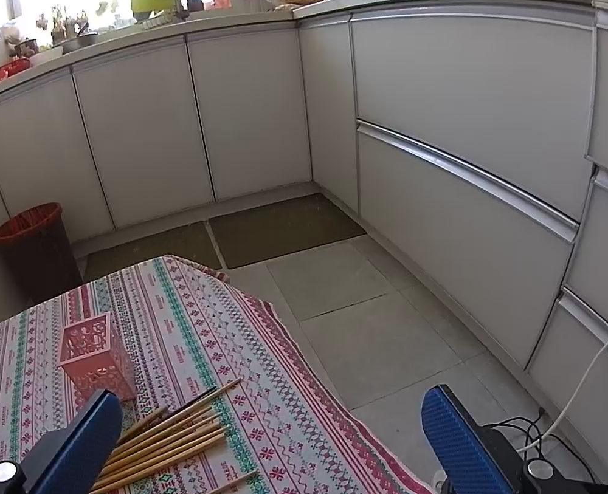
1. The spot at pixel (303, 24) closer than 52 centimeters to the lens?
no
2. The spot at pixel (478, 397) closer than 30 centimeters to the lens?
no
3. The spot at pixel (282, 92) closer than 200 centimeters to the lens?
yes
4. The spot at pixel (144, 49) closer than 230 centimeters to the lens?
yes
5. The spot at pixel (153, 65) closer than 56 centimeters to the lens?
no
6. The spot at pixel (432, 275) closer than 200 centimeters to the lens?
yes
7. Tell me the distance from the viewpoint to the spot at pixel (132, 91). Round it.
111 centimeters
